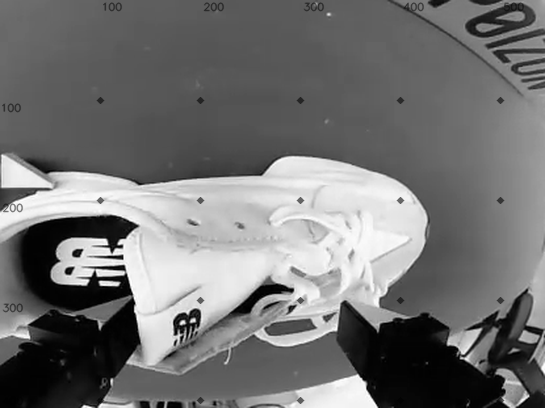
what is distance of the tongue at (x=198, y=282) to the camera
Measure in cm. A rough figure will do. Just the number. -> 9
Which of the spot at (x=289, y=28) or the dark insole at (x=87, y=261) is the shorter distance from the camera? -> dark insole at (x=87, y=261)
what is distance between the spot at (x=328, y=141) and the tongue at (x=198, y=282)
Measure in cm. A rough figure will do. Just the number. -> 16
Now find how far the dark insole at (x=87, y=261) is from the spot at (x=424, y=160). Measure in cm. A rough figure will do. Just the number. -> 29
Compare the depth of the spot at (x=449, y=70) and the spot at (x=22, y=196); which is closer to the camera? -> spot at (x=22, y=196)
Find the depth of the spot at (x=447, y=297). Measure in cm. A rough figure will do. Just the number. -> 29
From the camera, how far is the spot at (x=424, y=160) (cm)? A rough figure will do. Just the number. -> 24
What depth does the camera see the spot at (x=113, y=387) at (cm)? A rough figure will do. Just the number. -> 18
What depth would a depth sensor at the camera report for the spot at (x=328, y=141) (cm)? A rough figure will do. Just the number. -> 21
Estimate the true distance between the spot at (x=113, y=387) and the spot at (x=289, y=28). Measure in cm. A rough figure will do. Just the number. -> 34
